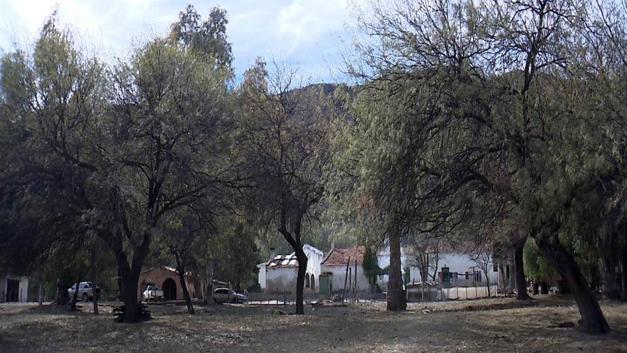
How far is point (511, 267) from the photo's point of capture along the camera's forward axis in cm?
4188

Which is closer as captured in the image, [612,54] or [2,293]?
[612,54]

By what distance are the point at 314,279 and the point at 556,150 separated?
5709cm

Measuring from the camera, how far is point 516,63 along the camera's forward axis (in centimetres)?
1479

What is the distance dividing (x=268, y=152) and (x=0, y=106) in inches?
376

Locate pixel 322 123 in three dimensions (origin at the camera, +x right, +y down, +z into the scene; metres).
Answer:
(0.35, -2.08, 26.64)

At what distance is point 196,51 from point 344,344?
11.7m

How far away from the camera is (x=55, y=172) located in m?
19.1

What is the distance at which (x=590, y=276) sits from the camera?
1259 inches

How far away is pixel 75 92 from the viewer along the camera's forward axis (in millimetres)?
19703

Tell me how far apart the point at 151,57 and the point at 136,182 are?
397cm

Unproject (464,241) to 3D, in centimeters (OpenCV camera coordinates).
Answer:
(506, 218, 2258)

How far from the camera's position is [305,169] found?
85.3 ft

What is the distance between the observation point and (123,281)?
24.0 metres

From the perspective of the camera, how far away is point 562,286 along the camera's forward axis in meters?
34.8

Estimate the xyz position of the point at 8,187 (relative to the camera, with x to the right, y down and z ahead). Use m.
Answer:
(-8.41, 0.30, 18.55)

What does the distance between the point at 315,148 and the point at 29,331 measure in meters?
11.7

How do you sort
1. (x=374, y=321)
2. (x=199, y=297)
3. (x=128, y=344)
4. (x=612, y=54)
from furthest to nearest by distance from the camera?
(x=199, y=297)
(x=374, y=321)
(x=128, y=344)
(x=612, y=54)

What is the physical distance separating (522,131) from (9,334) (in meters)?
16.3

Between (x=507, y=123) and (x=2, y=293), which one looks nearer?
(x=507, y=123)

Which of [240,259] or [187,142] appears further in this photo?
[240,259]

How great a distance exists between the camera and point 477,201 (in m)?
15.3

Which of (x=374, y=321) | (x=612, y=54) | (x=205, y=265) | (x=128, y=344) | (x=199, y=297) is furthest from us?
(x=199, y=297)
